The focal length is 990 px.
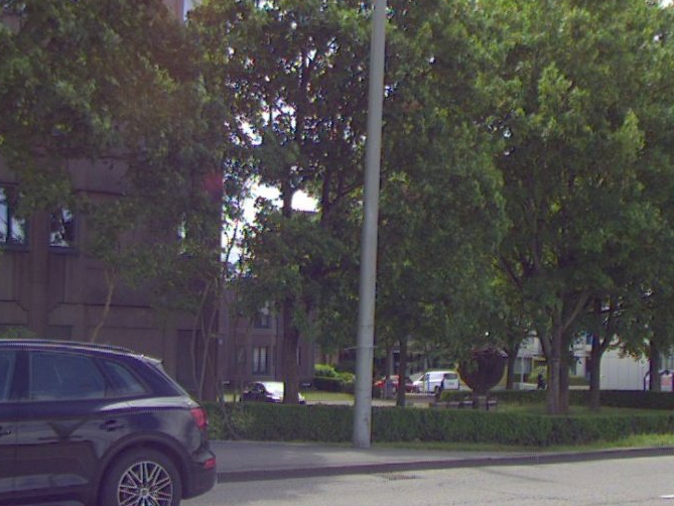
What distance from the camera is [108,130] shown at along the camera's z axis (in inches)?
576

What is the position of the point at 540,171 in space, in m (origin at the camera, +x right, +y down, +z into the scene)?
(5.50, -2.09, 28.35)

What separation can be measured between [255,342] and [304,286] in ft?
138

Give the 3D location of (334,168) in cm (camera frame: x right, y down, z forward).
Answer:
(-11, -175, 2209)

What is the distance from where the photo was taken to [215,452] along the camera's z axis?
29.0 feet

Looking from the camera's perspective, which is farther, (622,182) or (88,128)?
(622,182)

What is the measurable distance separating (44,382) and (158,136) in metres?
6.77

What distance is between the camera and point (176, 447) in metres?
8.61

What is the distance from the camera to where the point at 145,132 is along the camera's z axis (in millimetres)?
14812

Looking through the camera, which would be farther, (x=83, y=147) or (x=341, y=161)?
(x=341, y=161)

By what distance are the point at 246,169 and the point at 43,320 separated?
33.7ft

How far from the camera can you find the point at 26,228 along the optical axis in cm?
2610

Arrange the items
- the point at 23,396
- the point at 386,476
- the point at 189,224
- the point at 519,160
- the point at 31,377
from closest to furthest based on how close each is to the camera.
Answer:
the point at 23,396 → the point at 31,377 → the point at 386,476 → the point at 189,224 → the point at 519,160

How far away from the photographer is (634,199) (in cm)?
2544

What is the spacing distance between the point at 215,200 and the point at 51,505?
9.70 m

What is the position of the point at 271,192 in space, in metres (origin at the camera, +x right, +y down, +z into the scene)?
(-1.41, -1.22, 21.00)

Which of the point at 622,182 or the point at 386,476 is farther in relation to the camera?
the point at 622,182

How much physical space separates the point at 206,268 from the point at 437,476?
27.6 feet

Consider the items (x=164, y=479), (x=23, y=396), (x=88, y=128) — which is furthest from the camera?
(x=88, y=128)

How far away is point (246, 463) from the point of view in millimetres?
9046

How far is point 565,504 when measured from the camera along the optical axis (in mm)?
10261

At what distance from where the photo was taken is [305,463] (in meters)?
12.8

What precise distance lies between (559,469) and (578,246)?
40.1ft
